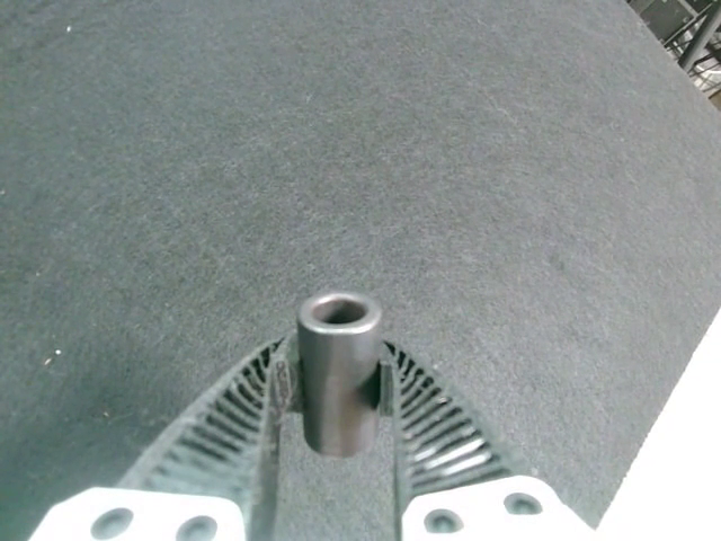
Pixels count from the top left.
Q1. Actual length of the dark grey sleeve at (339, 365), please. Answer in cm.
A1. approx. 4.2 cm

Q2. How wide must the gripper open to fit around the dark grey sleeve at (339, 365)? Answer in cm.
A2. approx. 1.8 cm

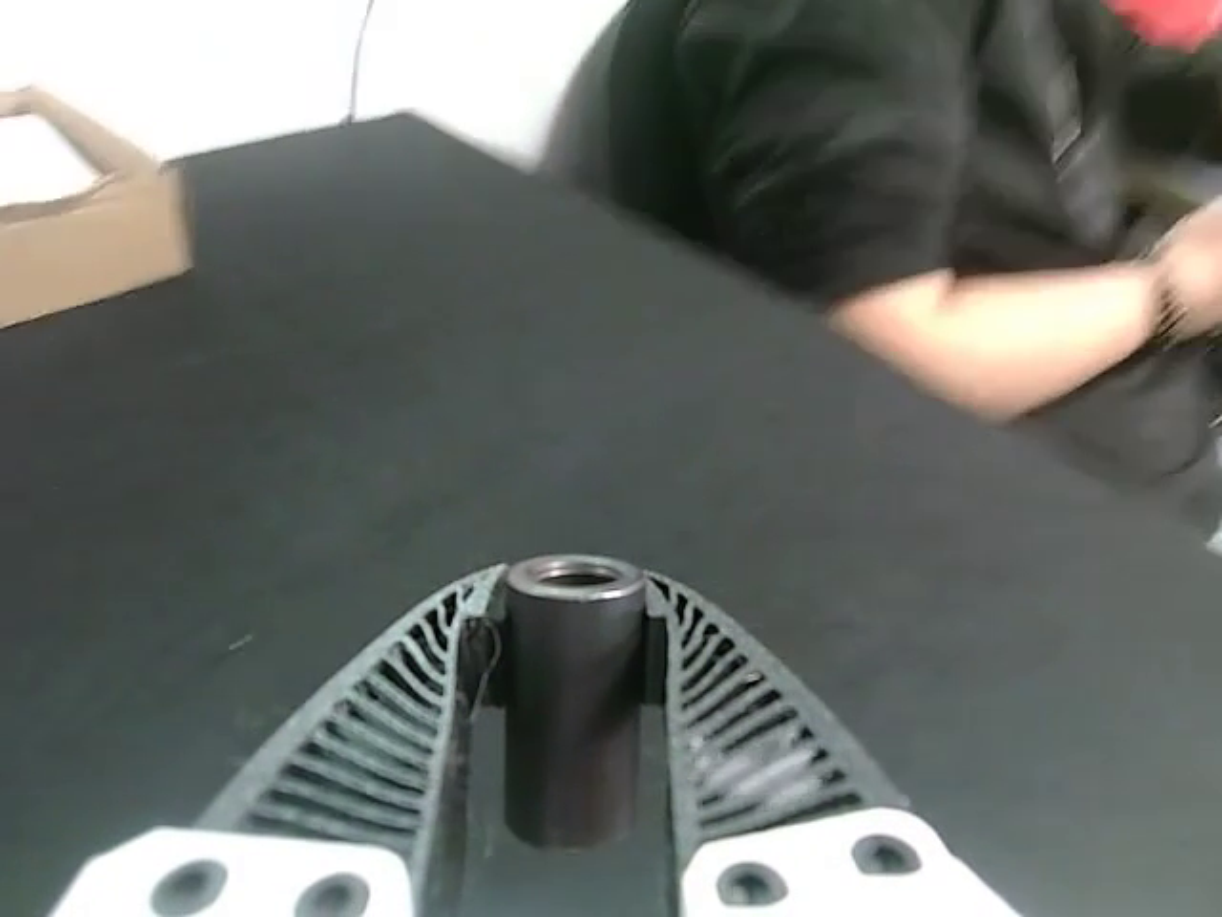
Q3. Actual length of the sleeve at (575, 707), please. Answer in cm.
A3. approx. 4.2 cm

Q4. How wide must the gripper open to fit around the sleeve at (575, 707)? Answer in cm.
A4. approx. 2.0 cm

